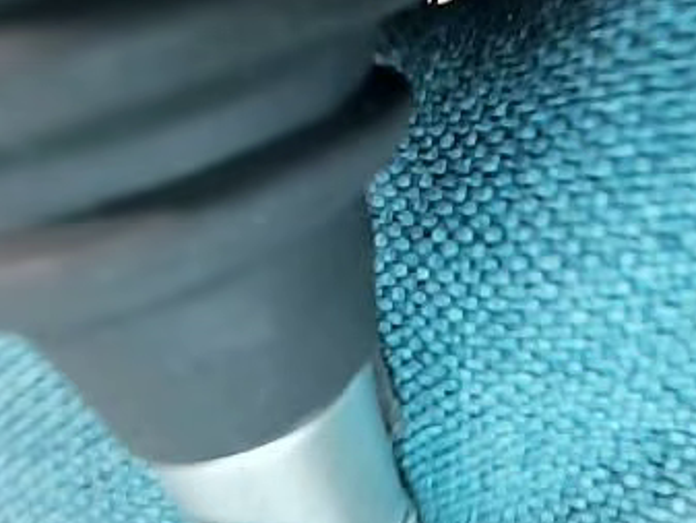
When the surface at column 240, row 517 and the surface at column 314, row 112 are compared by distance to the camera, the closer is the surface at column 314, row 112.
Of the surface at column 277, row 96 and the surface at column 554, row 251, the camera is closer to the surface at column 277, row 96.
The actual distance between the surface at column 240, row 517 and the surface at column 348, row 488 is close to 14 mm.
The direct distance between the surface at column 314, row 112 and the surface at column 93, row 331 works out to 31 mm.
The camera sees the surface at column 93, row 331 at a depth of 68 mm.
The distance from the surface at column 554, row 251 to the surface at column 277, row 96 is 43 mm.
